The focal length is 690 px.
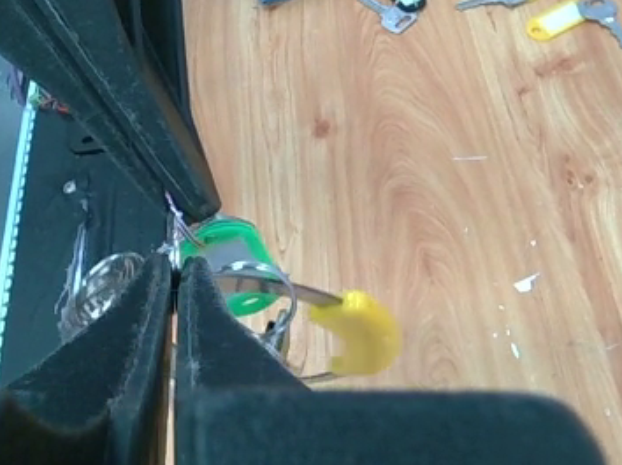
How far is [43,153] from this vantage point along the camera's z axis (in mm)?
521

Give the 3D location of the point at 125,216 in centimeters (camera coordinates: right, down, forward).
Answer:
(-13.6, -1.1, 49.0)

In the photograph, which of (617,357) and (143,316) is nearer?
(143,316)

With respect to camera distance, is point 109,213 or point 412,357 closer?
point 412,357

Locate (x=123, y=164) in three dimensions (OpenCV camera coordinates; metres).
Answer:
(-0.042, -0.015, 0.150)

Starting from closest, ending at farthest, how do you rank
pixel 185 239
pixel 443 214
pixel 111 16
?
pixel 111 16 → pixel 185 239 → pixel 443 214

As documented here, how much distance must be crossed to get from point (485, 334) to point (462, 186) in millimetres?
101

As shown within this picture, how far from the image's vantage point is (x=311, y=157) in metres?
0.495

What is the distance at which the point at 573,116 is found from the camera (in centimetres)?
48.5

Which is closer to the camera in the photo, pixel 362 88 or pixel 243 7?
pixel 362 88

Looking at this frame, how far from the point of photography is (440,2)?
1.784 ft

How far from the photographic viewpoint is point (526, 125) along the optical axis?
487 millimetres

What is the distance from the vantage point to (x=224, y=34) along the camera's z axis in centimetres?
55.8

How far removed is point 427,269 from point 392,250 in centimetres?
2.5

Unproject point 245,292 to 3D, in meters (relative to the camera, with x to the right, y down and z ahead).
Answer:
(-0.016, 0.014, 0.164)

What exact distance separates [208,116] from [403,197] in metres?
0.163

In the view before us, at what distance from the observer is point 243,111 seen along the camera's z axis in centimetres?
52.2

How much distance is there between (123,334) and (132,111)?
0.204 ft

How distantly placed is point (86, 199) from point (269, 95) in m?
0.161

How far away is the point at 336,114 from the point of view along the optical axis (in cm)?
50.9

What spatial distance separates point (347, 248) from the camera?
1.515ft

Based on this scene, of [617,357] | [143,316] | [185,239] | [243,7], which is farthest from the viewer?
[243,7]

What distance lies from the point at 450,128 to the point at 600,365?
7.00 inches
